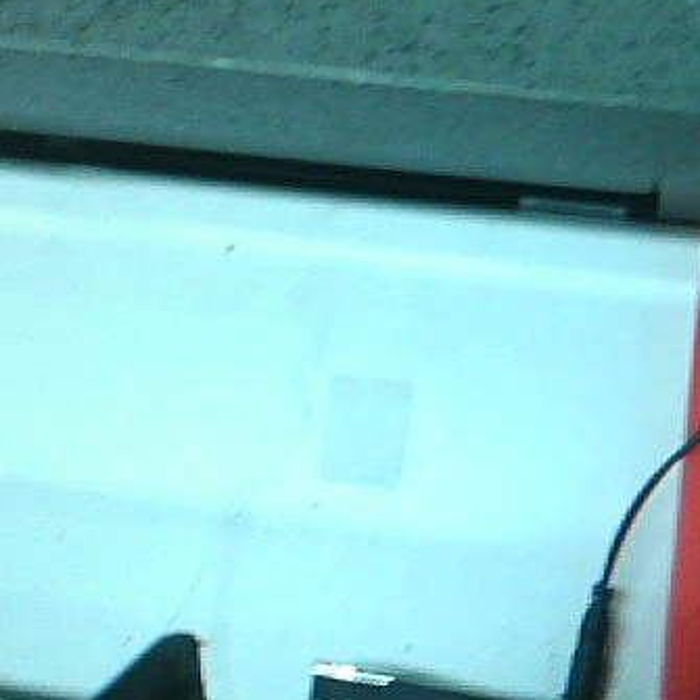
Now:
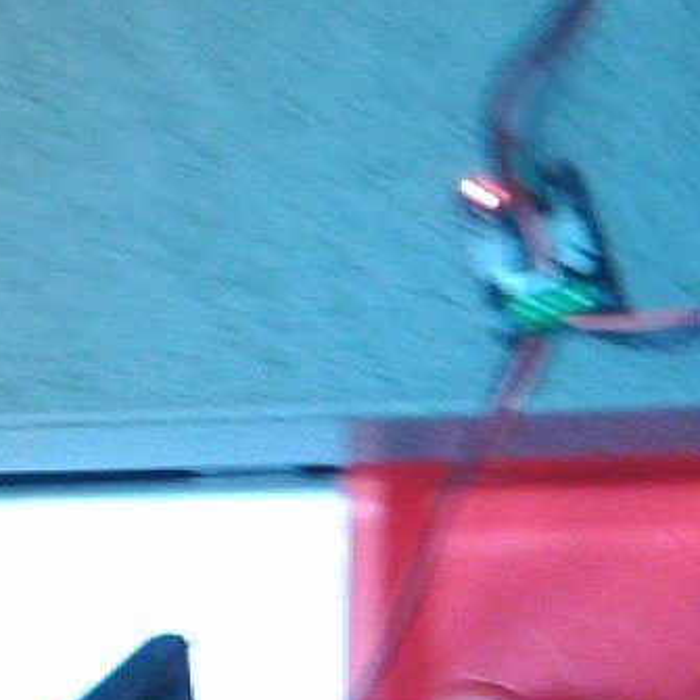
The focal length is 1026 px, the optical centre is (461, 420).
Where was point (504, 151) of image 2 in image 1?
out of view
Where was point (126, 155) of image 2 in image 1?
out of view
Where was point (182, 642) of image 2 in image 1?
on the gripper
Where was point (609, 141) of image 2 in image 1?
out of view
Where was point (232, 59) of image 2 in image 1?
out of view
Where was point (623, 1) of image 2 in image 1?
out of view
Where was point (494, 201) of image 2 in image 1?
out of view
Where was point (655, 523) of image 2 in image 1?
out of view
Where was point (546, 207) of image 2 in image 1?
out of view
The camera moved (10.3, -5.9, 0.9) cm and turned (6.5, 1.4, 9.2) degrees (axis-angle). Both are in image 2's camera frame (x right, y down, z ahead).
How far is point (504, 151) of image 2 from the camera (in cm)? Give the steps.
Match in image 1: out of view, so can't triangulate
Depth ≈ 28.2 cm
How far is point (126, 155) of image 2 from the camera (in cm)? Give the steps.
Match in image 1: out of view, so can't triangulate
Depth ≈ 30.4 cm
